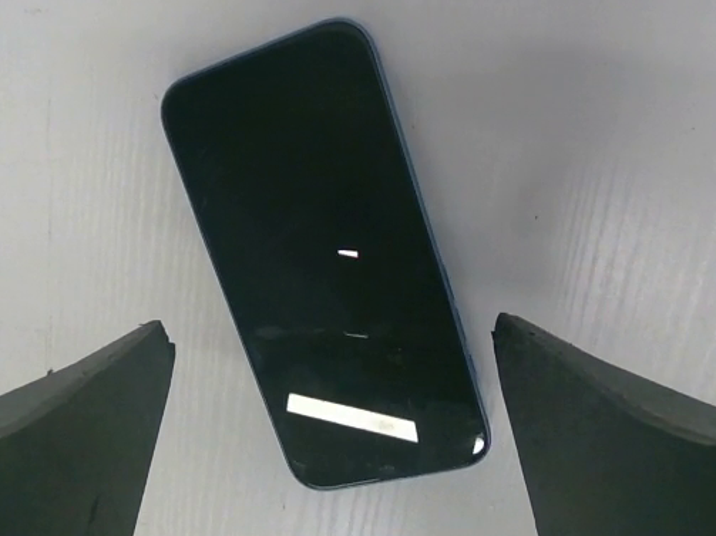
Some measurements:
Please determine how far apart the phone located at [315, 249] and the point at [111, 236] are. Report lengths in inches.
Approx. 3.0 inches.
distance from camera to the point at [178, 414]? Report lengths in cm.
Approx. 21.0 centimetres.
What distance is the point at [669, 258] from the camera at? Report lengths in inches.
Approx. 6.5 inches.
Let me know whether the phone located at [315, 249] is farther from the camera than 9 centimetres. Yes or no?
Yes.
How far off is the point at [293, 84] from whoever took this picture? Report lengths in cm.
Approx. 16.3 centimetres.
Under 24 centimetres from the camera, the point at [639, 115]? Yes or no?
Yes.
